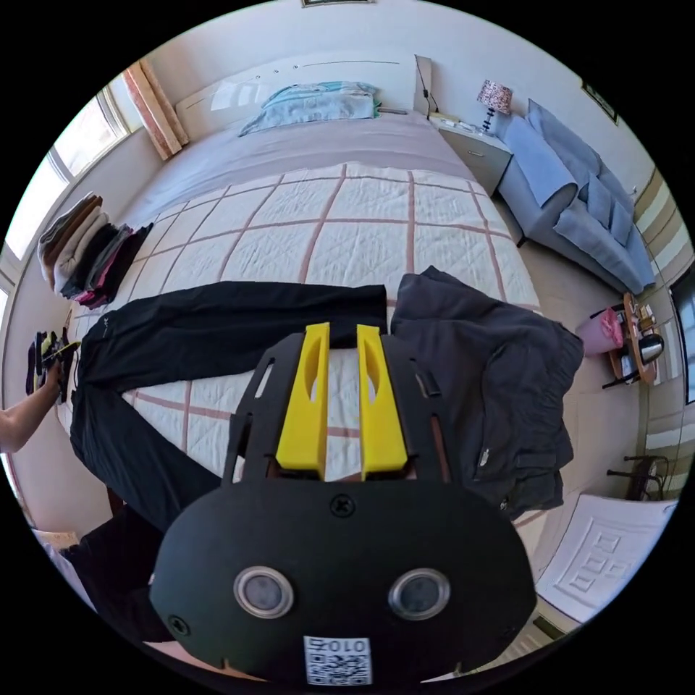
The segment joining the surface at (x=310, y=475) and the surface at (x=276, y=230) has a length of 411 mm.
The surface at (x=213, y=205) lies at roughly 386 mm from the camera.
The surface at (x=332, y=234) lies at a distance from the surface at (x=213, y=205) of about 392 mm.
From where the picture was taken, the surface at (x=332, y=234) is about 320 mm away.
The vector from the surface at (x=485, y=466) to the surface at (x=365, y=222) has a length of 414 mm.
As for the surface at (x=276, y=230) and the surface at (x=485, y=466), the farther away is the surface at (x=276, y=230).
